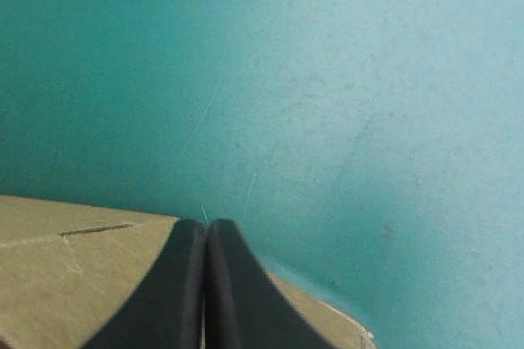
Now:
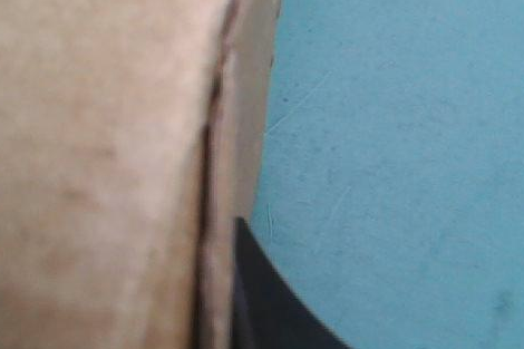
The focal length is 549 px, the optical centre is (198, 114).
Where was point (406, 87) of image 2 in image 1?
[281, 74]
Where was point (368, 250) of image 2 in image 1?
[280, 217]
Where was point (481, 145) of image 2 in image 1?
[349, 106]
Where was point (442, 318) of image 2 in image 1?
[344, 254]
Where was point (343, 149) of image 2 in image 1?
[245, 143]
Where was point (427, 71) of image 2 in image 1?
[295, 55]
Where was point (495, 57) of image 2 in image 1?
[348, 23]
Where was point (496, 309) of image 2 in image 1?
[383, 236]
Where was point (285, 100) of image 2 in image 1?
[192, 116]
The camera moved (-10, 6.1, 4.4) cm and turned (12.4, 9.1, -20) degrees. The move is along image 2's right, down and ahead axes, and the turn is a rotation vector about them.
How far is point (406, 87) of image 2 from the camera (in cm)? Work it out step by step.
In image 1: (281, 74)
Lens distortion: small
Corrected for the turn = (281, 74) rotated by (-12.4, -9.1, 20) degrees = (183, 207)
Disparity in x = 183 - 406 = -223 px
Pixels from centre = 183 - 198 = -15 px
Depth = (focal length * move right - pixels from centre * move ahead) / disparity = (549 * (-10) - (-15) * 4.4) / (-223) = (-5490 - (-66)) / (-223) = -5424 / (-223) = 24.3 cm
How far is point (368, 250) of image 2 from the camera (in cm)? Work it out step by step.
In image 1: (280, 217)
Lens distortion: small
Corrected for the turn = (280, 217) rotated by (-12.4, -9.1, 20) degrees = (132, 352)
Disparity in x = 132 - 368 = -236 px
Pixels from centre = 132 - 198 = -66 px
Depth = (focal length * move right - pixels from centre * move ahead) / disparity = (549 * (-10) - (-66) * 4.4) / (-236) = (-5490 - (-290.4)) / (-236) = -5199.6 / (-236) = 22.0 cm
